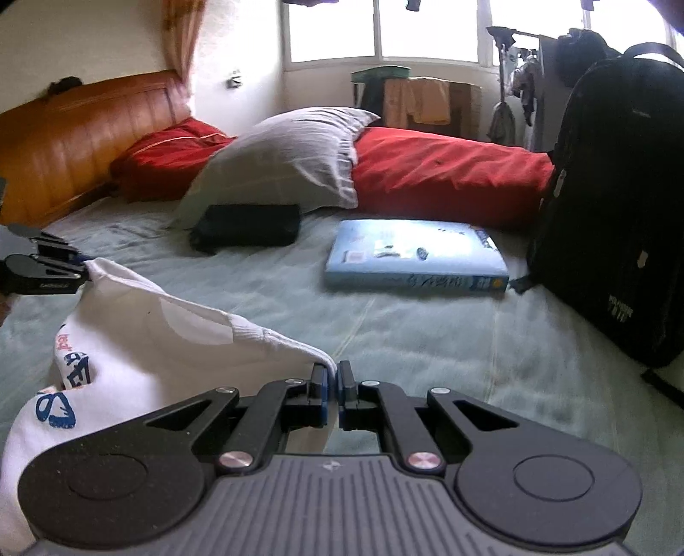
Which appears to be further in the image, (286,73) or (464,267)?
(286,73)

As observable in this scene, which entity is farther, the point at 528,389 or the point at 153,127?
the point at 153,127

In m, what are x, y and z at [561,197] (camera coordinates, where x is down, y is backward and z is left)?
(-0.143, -0.366, -0.341)

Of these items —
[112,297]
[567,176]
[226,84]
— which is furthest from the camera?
[226,84]

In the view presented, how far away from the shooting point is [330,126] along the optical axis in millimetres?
722

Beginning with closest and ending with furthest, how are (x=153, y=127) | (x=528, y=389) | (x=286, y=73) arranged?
1. (x=528, y=389)
2. (x=153, y=127)
3. (x=286, y=73)

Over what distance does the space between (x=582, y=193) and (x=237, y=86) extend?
2.224 metres

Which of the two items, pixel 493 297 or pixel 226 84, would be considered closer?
pixel 493 297

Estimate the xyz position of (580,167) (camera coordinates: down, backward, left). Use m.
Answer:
(-0.181, -0.324, -0.357)

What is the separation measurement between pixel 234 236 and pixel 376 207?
294mm

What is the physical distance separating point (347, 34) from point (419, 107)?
3.827 feet

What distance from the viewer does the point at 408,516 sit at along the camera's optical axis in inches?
1.64

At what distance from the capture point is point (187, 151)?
96.9cm

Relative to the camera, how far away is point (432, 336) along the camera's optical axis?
334 mm

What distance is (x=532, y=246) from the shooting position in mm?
438

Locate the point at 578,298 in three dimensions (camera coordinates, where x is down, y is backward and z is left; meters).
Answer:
(0.006, -0.351, -0.350)

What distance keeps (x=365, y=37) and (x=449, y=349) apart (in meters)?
2.490

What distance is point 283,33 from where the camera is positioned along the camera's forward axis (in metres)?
1.976

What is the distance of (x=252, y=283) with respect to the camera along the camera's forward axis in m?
0.453

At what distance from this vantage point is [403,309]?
379 millimetres

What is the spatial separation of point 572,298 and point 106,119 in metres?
1.702

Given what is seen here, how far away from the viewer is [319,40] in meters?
1.955

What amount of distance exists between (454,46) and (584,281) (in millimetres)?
2197
